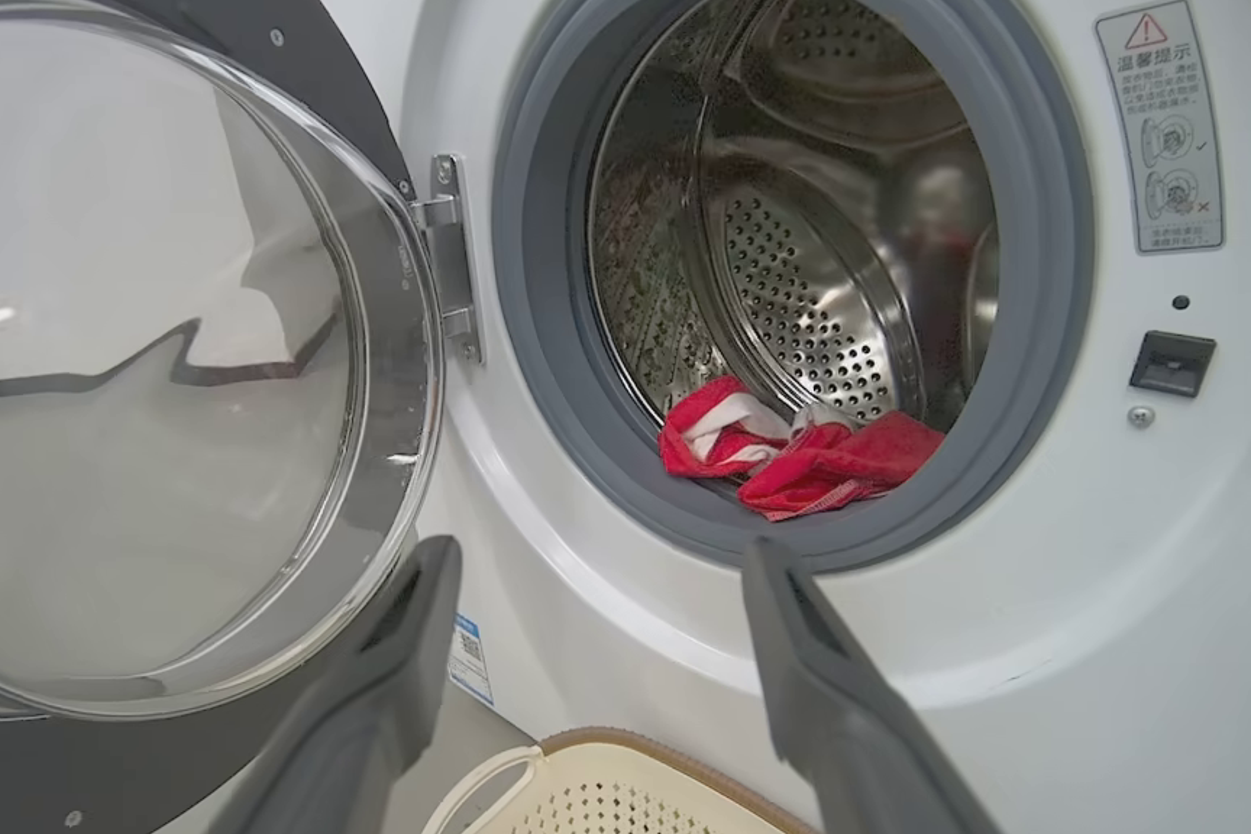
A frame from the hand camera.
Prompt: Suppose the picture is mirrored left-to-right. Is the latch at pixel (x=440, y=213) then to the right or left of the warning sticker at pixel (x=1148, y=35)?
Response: Right.

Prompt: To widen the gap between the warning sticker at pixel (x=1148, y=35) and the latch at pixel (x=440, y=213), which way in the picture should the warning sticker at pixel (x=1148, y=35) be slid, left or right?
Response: Right.

